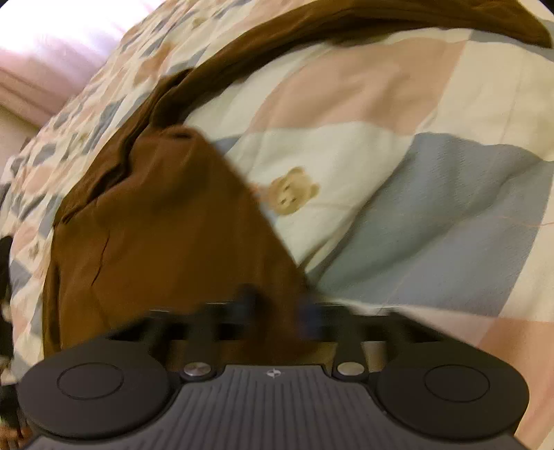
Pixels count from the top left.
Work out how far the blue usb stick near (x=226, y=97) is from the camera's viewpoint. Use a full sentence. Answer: I don't see the blue usb stick anywhere in the frame.
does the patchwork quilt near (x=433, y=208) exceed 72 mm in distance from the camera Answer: Yes
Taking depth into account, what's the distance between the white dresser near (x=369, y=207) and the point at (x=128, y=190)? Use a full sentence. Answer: I can't spot any white dresser.
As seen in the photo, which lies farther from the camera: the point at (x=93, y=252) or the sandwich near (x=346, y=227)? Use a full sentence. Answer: I don't see any sandwich in this image.
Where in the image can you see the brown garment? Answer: (x=166, y=242)
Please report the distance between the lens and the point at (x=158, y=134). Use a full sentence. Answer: The point at (x=158, y=134) lies at roughly 264 mm from the camera.
